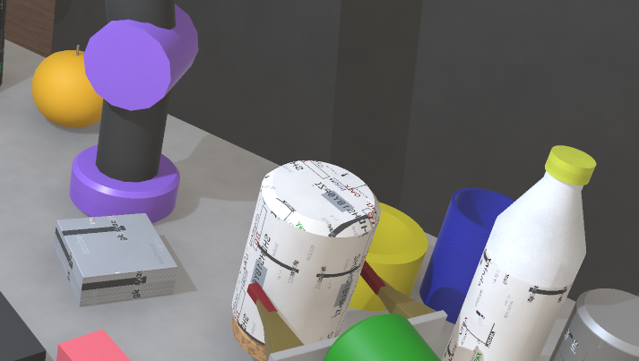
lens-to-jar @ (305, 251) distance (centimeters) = 55
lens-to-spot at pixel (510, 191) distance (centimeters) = 109
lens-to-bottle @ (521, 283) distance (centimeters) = 58
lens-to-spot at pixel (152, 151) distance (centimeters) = 74
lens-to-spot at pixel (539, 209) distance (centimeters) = 57
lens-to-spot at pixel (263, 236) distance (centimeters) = 56
